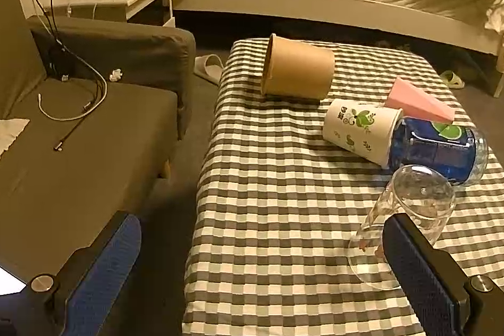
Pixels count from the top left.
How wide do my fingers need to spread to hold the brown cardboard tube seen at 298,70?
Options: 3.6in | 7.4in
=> 3.6in
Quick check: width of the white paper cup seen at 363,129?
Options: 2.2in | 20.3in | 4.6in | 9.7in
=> 2.2in
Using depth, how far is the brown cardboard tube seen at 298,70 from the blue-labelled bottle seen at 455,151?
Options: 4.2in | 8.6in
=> 8.6in
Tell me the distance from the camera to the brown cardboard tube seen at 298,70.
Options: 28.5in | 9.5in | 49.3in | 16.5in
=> 16.5in
